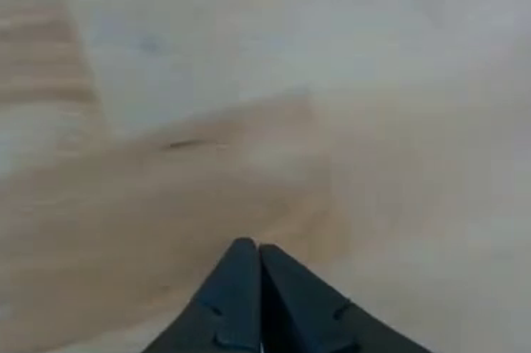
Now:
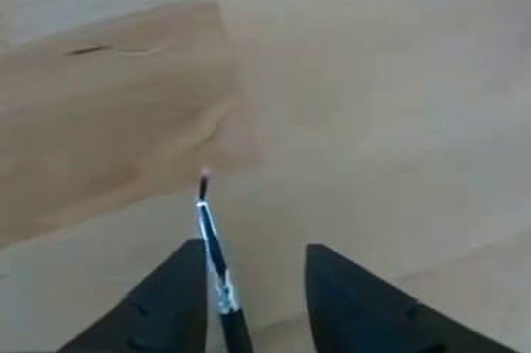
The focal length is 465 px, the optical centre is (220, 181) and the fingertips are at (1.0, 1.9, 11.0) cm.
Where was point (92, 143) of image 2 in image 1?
[179, 237]
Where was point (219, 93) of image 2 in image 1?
[308, 189]
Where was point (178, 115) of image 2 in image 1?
[265, 210]
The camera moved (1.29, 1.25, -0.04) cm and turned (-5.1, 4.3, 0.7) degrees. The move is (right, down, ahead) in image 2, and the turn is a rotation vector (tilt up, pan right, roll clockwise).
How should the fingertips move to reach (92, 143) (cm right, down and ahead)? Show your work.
Match in image 1: (179, 237)
Lens distortion: small
With the camera's turn undone = (179, 237) rotated by (5.1, -4.3, -0.7) degrees = (144, 196)
Shift in y = 196 - 143 = 53 px
Pixels from centre = 196 - 181 = 15 px
Depth = (focal length · move down - pixels from centre · move ahead) / shift = (465 · 1.25 - 15 · (-0.04)) / 53 = (581.25 - (-0.6)) / 53 = 581.85 / 53 = 11.0 cm
Right of the camera = (x - centre x) · depth / focal length = (92 - 220) · 11.0 / 465 = -3.0 cm
Down from the camera = (y - centre y) · depth / focal length = (143 - 181) · 11.0 / 465 = -0.9 cm
From the fingertips = (right, down, depth) - fingertips = (-3.0, -0.9, 11.0) - (1.0, 1.9, 11.0) = (-4.0, -2.8, 0.0) cm
Between the fingers? no
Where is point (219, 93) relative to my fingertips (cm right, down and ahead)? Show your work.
Match in image 1: (308, 189)
Lens distortion: small
With the camera's turn undone = (308, 189) rotated by (5.1, -4.3, -0.7) degrees = (272, 147)
Shift in y = 147 - 93 = 54 px
Pixels from centre = 147 - 181 = -34 px
Depth = (focal length · move down - pixels from centre · move ahead) / shift = (465 · 1.25 - (-34) · (-0.04)) / 54 = (581.25 - 1.36) / 54 = 579.89 / 54 = 10.7 cm
Right of the camera = (x - centre x) · depth / focal length = (219 - 220) · 10.7 / 465 = 0.0 cm
Down from the camera = (y - centre y) · depth / focal length = (93 - 181) · 10.7 / 465 = -2.0 cm
From the fingertips = (right, down, depth) - fingertips = (0.0, -2.0, 10.7) - (1.0, 1.9, 11.0) = (-1.0, -3.9, -0.3) cm
Between the fingers? no
